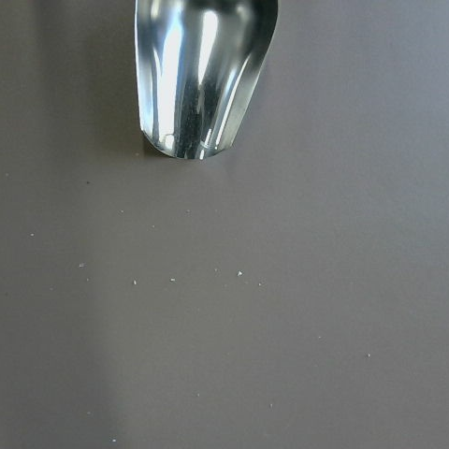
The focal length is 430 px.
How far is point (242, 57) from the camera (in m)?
0.300
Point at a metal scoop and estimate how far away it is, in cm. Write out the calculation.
Location: (200, 49)
Opposite edges: (137, 79), (257, 79)
Apparent size = 257 − 137 = 120 px
Real size ≈ 8.3 cm
Distance = focal length × real size ÷ apparent size = 430 × 8.3 ÷ 120 = 29.7 cm
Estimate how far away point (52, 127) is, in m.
0.323
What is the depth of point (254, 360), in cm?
33.5
